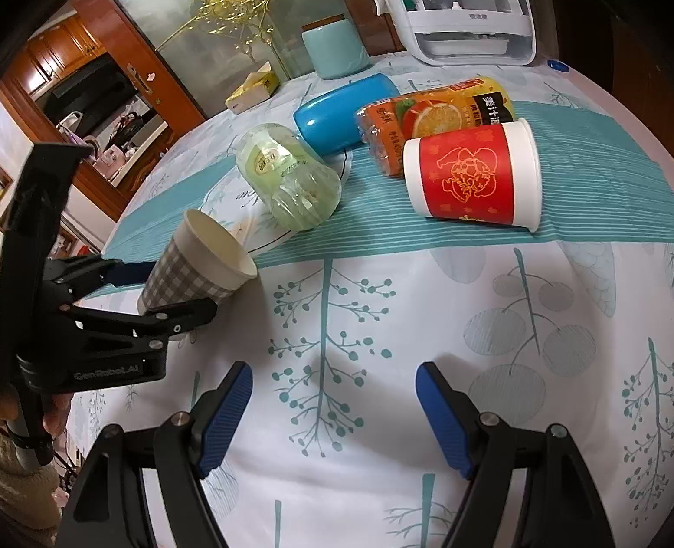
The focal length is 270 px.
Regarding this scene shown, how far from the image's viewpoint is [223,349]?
0.177 m

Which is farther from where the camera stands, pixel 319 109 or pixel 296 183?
pixel 319 109

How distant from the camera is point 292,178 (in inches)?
6.59

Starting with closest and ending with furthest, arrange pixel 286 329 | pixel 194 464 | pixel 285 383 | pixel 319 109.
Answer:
1. pixel 194 464
2. pixel 285 383
3. pixel 286 329
4. pixel 319 109

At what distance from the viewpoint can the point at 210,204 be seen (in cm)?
30.1

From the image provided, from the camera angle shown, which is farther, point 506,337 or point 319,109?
point 319,109

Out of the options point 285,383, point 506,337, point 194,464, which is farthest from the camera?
point 285,383

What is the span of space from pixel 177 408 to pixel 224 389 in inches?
4.99

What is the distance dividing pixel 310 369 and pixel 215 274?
3.22 inches

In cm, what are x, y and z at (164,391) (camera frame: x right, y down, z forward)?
(-14.8, 9.7, 17.6)

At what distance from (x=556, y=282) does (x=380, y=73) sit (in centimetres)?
23.9

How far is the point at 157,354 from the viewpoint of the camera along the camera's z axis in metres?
0.102

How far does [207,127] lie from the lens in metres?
0.578

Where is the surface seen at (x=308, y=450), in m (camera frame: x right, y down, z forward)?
(-0.016, 0.096, 0.122)

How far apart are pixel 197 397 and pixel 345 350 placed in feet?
0.389

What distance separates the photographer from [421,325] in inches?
5.49

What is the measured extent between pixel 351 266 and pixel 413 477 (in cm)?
13.3

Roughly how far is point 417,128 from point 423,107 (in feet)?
0.062

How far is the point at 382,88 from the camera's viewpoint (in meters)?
0.200

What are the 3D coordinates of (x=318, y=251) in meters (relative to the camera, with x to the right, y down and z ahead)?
(-0.014, -0.016, 0.192)

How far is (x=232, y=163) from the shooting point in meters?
0.346

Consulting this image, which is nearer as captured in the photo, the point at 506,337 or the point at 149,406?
the point at 506,337

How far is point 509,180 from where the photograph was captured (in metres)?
0.108
